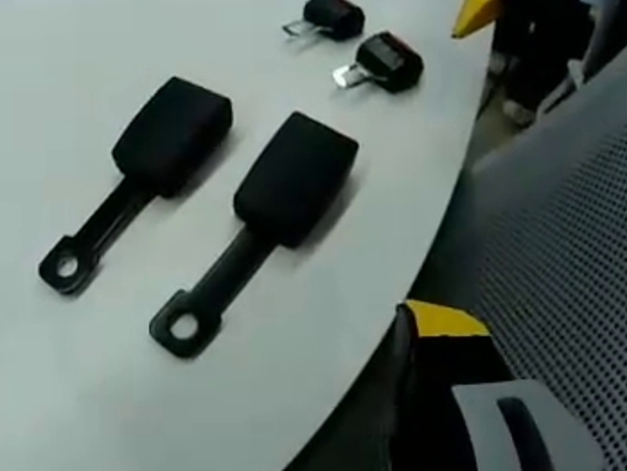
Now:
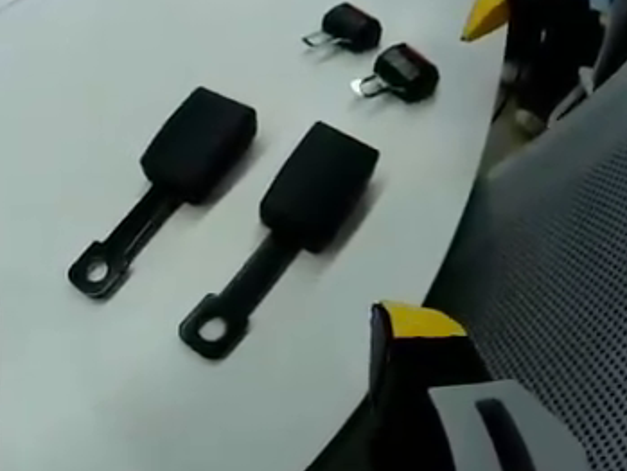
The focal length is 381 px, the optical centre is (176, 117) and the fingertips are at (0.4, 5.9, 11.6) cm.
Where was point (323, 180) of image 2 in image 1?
[300, 172]
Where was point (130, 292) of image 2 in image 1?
[100, 287]
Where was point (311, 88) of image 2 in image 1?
[290, 78]
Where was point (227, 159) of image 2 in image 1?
[201, 150]
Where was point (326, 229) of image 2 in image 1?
[302, 223]
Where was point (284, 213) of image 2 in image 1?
[259, 206]
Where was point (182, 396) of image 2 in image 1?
[155, 393]
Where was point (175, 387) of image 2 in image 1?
[148, 384]
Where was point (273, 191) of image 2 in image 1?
[248, 184]
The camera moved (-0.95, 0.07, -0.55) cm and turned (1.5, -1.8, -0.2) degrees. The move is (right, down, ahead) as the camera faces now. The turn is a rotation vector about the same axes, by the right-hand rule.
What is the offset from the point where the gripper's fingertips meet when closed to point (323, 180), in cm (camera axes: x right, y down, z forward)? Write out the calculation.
In image 1: (300, 172)
Lens distortion: too large to triangulate
Estimated depth ≈ 20.3 cm
Right of the camera ≈ 8.3 cm
Down from the camera ≈ 3.6 cm
Offset = (right, down, depth) − fingertips = (8.3, 3.6, 20.3) − (0.4, 5.9, 11.6) = (7.9, -2.3, 8.7) cm
Would the fingertips close on that exact spot? no
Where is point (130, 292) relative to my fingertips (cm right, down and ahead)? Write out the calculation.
In image 1: (100, 287)
Lens distortion: too large to triangulate
Estimated depth ≈ 19.7 cm
Right of the camera ≈ -2.6 cm
Down from the camera ≈ 9.8 cm
Offset = (right, down, depth) − fingertips = (-2.6, 9.8, 19.7) − (0.4, 5.9, 11.6) = (-3.0, 3.9, 8.1) cm
Would the fingertips close on that exact spot? no
